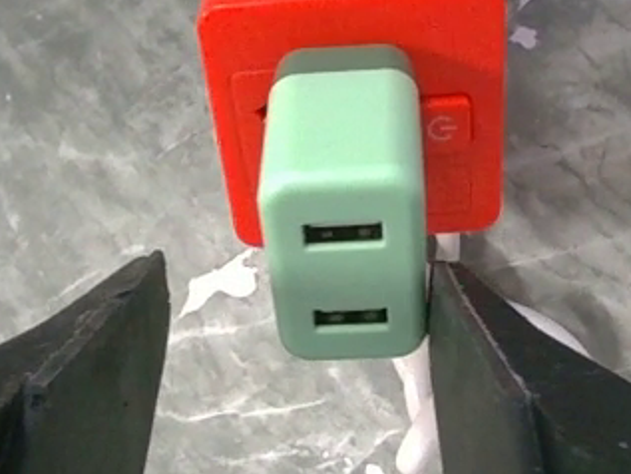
Prompt: closer to camera: the spot at pixel column 516, row 327 or the spot at pixel column 347, row 182?
Response: the spot at pixel column 516, row 327

Prompt: Estimate the distance from the camera to the spot at pixel column 534, row 363.
Response: 9.6 centimeters

Prompt: From the camera, how far is the spot at pixel column 2, row 391?
Response: 8.9 centimeters

Prompt: Which one's nearer, the spot at pixel column 78, row 16 or the spot at pixel column 395, row 299?
Response: the spot at pixel column 395, row 299

Prompt: how far is the spot at pixel column 2, row 391 from the spot at pixel column 516, row 327 in real life
Response: 6.1 centimeters

Prompt: How far away does the spot at pixel column 289, row 92 sit from the point where this was shot?
Response: 15.0 centimeters

Prompt: How far apart, point to point, are the spot at pixel column 534, row 363 and the spot at pixel column 395, row 299?
Response: 4.9 centimeters

